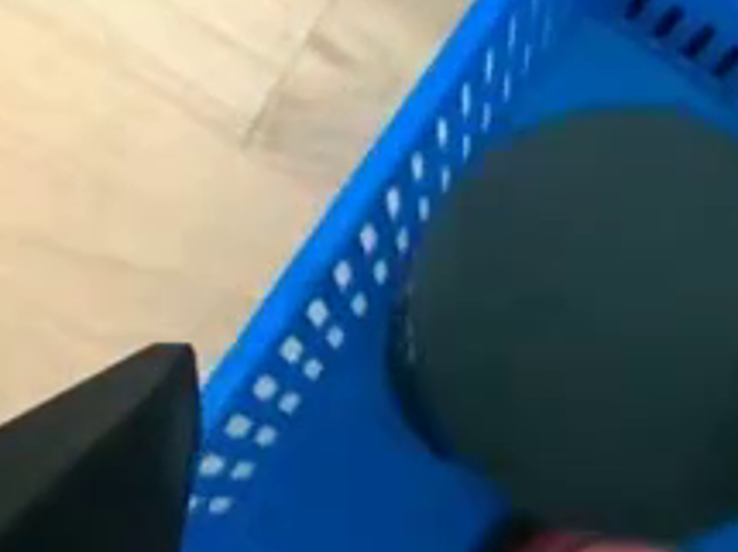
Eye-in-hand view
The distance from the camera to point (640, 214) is 12.0 centimetres.
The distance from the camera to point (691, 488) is 11.6 centimetres.
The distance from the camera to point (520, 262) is 11.9 centimetres.
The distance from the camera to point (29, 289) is 21.6 centimetres.
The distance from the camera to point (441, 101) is 16.2 centimetres.
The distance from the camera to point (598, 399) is 11.7 centimetres.
